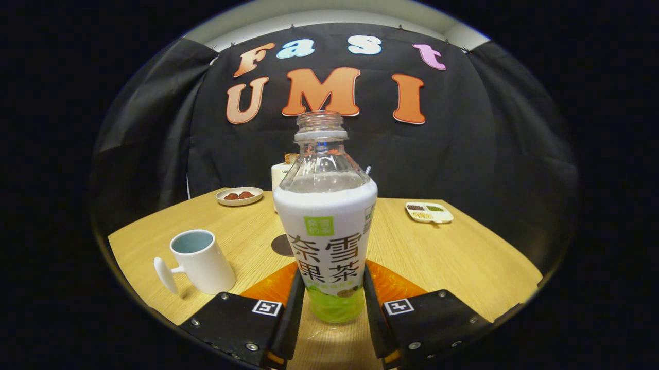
1. At what distance from the camera does the white cup seen at (201,262) appear? Report lengths in centimetres.
About 13.6 cm
2. At what distance from the camera does the dark round coaster seen at (281,246) appear? Report lengths in centimetres.
About 30.1 cm
3. At what distance from the camera does the uncapped bottle seen at (326,226) appear? Report lengths in centimetres.
About 7.9 cm
4. At what distance from the camera does the wooden bench seen at (453,256) appear? Report lengths in centimetres.
About 25.1 cm
